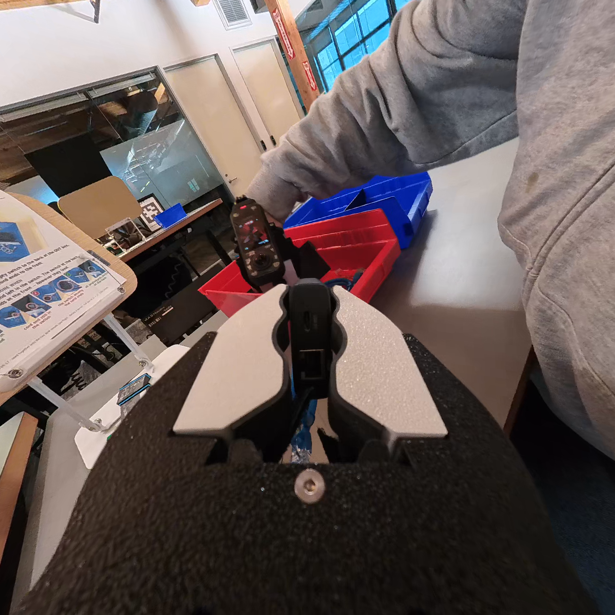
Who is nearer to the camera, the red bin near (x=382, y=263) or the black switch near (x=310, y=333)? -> black switch
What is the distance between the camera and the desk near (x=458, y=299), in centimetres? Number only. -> 32.3
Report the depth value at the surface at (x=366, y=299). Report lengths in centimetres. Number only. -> 35.6
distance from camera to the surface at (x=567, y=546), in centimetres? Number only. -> 22.9
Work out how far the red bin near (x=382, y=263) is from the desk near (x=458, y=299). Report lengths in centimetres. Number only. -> 11.1
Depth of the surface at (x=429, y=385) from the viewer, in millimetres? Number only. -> 75
